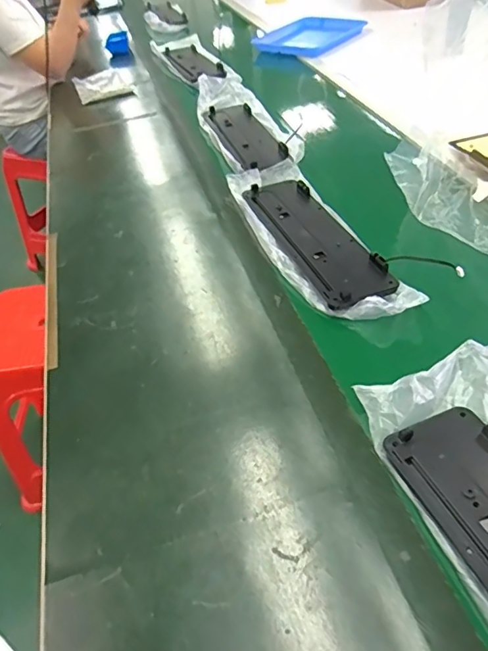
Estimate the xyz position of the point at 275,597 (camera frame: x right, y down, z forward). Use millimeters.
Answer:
(26, 230, 426)

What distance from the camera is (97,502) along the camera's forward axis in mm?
508

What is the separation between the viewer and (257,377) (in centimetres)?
59.9

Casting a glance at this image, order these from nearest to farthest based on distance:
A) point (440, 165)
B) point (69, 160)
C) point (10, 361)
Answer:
point (440, 165)
point (10, 361)
point (69, 160)

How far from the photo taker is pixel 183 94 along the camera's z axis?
129.8 cm

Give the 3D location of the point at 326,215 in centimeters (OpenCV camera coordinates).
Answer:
(13.4, -17.9, 81.7)

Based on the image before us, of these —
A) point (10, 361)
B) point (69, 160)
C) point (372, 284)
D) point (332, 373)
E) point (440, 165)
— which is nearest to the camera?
point (332, 373)

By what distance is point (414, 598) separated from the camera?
1.361 ft

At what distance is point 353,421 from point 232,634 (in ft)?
0.78

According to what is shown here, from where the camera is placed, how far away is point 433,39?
142.1cm

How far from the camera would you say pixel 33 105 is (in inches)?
59.96

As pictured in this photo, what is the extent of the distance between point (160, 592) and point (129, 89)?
1273 mm

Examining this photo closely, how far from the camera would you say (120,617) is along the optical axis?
1.406 ft

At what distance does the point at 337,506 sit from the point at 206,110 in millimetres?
999

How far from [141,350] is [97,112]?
36.08 inches

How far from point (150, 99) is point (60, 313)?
0.83m

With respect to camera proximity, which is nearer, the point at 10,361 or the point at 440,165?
the point at 440,165

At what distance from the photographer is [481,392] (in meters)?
0.54

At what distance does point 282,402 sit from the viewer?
0.57 metres

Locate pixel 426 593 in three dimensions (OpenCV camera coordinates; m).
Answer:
(0.151, 0.222, 0.416)

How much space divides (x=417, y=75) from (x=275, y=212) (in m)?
0.93

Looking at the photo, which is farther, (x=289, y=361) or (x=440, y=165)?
(x=440, y=165)

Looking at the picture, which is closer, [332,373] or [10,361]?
[332,373]
